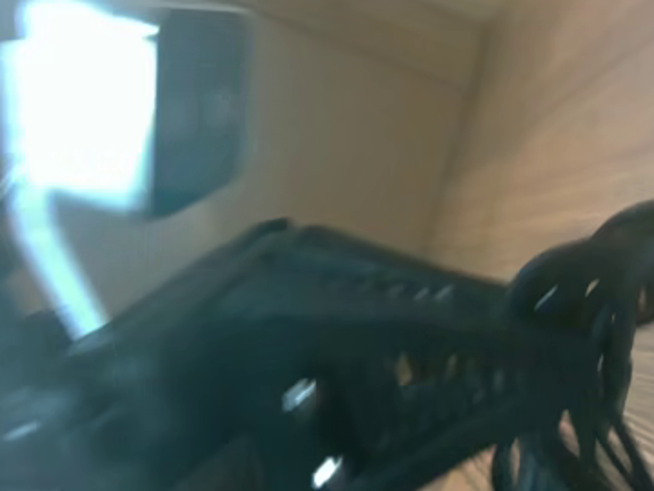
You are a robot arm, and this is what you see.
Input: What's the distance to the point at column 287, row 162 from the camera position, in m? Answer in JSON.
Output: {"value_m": 0.893}
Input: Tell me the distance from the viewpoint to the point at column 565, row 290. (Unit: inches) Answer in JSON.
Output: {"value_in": 4.9}
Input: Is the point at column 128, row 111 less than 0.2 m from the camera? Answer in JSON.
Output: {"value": true}
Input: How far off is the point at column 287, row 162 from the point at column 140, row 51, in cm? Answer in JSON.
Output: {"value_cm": 78.7}
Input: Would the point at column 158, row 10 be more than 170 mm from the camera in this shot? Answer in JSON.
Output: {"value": false}
